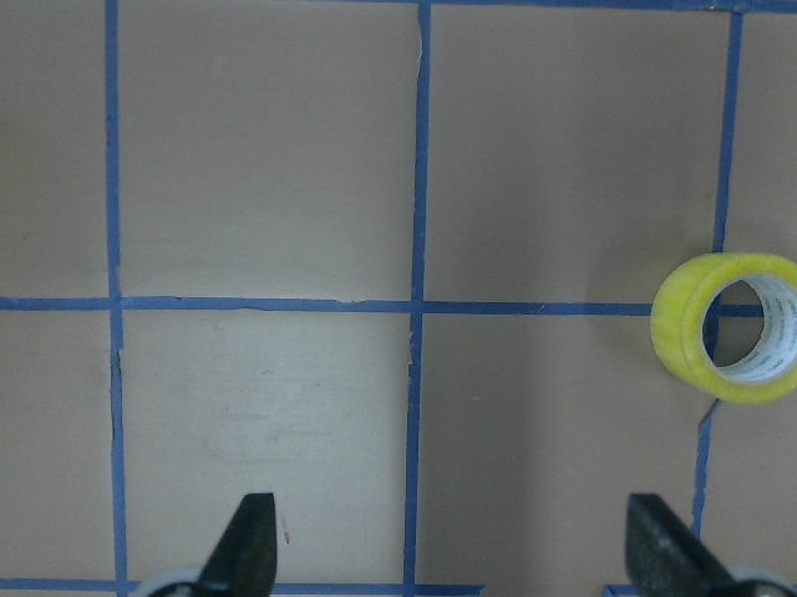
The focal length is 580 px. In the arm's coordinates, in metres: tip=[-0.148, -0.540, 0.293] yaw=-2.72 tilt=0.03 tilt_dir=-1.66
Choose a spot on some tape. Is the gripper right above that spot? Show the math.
Tape: pixel (760, 378)
Where the gripper would land: (412, 341)
Gap right in the picture: about 0.258 m
Gap up in the picture: about -0.026 m
Picture right, in the arm's axes = (cos(yaw), sin(yaw)) = (cos(-2.72), sin(-2.72)) = (-0.912, -0.409)
Picture up, in the arm's axes = (-sin(yaw), cos(yaw)) = (0.409, -0.912)
Move = gap right * picture right + gap up * picture up = 0.258 * (-0.912, -0.409) + (-0.026) * (0.409, -0.912) = (-0.246, -0.082) m
New position = tip + move = (-0.148, -0.540) + (-0.246, -0.082) = (-0.394, -0.622) m
Length of the move = sqrt((-0.246)^2 + (-0.082)^2) = 0.259 m
Lined up (within 0.02 m)? 0.259 >= 0.02, so no
